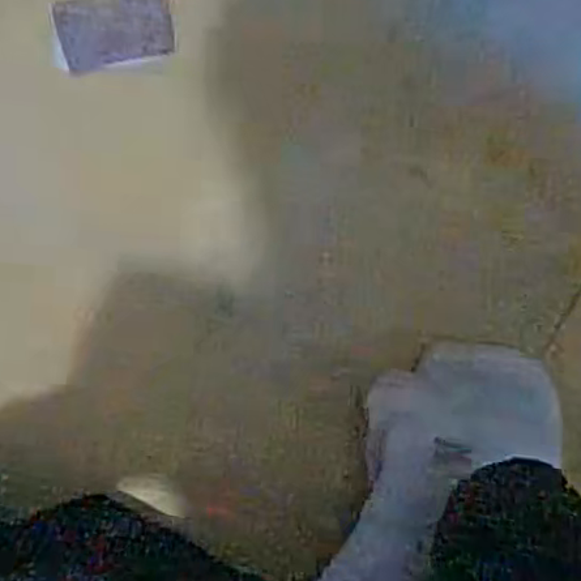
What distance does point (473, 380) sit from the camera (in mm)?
550

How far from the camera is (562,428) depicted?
0.553m

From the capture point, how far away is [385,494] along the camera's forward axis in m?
0.524

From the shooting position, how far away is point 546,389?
0.552 meters

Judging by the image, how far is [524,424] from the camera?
54.6cm

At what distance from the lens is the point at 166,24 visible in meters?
0.511

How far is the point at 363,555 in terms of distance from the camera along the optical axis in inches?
20.48

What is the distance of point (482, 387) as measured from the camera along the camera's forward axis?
0.548 metres
